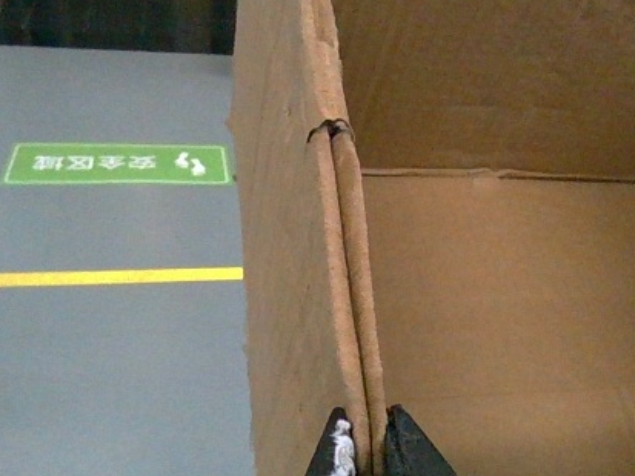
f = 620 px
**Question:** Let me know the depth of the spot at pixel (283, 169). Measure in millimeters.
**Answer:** 156 mm

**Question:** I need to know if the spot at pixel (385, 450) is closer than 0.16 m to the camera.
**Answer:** yes

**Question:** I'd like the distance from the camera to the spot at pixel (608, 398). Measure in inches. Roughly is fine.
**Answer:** 12 in

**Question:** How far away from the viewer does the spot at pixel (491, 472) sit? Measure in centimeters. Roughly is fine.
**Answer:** 28 cm

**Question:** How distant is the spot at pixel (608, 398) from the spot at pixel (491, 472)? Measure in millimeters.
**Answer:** 85 mm

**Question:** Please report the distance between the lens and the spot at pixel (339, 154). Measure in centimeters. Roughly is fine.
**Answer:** 12 cm

